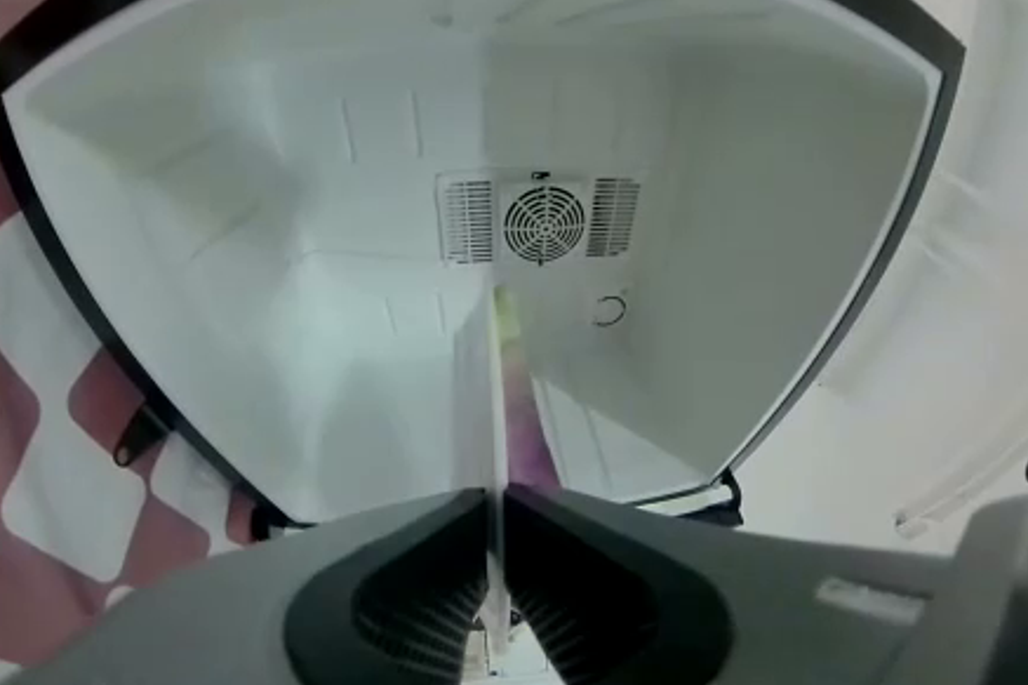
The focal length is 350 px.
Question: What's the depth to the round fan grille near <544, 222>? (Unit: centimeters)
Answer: 36.4

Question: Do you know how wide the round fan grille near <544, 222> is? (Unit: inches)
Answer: 3.3

